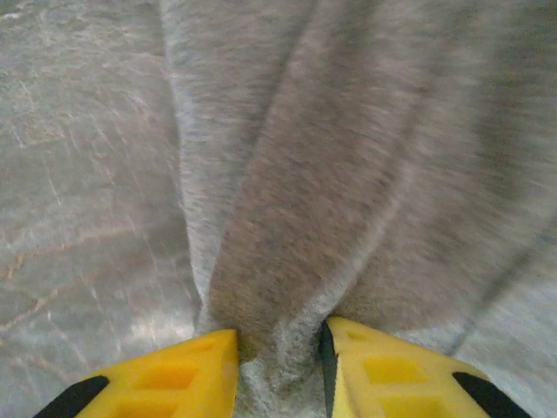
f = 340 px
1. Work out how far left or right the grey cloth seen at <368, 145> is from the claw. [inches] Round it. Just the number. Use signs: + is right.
+1
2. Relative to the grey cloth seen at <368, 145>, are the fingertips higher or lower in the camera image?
lower
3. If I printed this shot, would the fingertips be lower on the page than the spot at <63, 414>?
no
